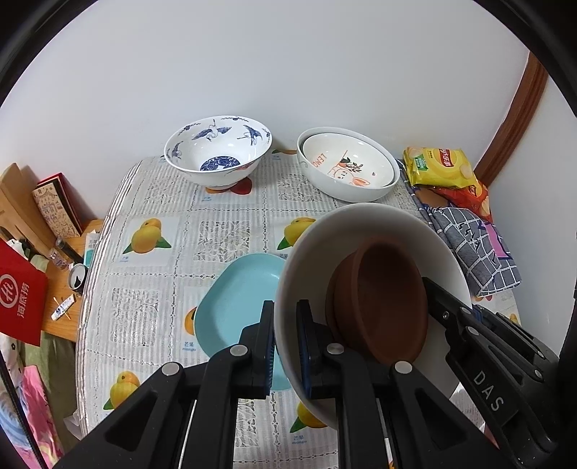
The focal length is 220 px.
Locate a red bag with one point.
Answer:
(22, 295)

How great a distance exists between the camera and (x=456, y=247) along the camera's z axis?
1.016 feet

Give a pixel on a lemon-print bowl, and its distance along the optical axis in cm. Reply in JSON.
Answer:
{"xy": [346, 166], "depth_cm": 42.5}

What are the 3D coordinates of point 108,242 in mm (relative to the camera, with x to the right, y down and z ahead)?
(-300, -14, 289)

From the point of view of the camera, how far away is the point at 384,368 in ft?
0.229

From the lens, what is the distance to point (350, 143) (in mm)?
420

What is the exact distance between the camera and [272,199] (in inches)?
14.47

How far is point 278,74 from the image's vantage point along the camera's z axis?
1.032 ft

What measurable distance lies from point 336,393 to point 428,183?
495 millimetres

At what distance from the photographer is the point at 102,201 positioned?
1.566 feet

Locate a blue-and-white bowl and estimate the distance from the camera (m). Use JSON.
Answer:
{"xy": [216, 152], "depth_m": 0.390}

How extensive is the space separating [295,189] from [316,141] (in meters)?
0.117

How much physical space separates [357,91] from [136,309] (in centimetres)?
54.2

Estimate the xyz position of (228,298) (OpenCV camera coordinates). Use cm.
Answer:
(-6.7, 5.6, 25.6)

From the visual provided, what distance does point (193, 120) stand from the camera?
1.210ft

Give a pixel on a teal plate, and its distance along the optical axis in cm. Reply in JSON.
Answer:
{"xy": [241, 299], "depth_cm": 26.0}

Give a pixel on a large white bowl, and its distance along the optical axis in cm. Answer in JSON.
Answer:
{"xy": [361, 223], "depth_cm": 11.7}

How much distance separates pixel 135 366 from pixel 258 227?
0.270m

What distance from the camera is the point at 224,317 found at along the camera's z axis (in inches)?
9.67

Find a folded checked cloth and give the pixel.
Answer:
(476, 245)

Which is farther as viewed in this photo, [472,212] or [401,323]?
[472,212]

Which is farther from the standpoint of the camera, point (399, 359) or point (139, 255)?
point (139, 255)

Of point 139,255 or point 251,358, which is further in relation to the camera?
point 139,255
